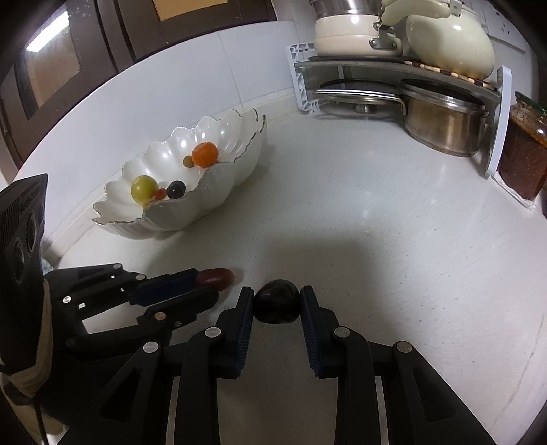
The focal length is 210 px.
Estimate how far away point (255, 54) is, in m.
0.325
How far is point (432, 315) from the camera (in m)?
0.112
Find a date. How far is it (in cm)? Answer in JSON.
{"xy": [215, 277], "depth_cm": 14.5}
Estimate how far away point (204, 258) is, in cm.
19.9
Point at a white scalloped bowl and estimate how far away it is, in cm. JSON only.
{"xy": [219, 198], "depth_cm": 20.8}
